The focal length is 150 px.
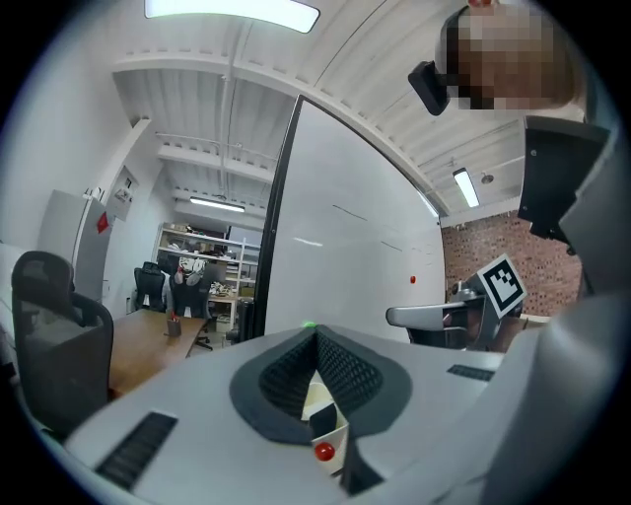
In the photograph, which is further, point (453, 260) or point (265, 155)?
point (453, 260)

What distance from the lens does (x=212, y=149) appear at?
2.017m

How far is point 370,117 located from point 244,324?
2.383 m

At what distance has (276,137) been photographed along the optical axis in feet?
6.249

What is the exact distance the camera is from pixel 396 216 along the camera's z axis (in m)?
0.560

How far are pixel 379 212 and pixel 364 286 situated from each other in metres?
0.262

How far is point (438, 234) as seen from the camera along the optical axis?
3.211ft

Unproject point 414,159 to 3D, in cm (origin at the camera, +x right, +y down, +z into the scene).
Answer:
(166.3, -156.4, 205.6)

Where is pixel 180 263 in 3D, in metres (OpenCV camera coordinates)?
(-1.722, 0.170, 1.492)

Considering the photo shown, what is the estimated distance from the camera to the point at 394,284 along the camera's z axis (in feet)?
1.580

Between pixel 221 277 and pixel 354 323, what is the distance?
143.72 inches

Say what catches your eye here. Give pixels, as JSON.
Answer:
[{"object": "box", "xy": [320, 389]}, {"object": "red knob", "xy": [322, 450]}]

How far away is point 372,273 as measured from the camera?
414 millimetres

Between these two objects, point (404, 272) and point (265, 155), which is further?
point (265, 155)

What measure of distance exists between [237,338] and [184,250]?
4.566 m

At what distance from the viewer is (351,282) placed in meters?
0.364

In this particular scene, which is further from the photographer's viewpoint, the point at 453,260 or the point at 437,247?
the point at 453,260

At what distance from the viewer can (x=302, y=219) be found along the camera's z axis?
31.1 centimetres
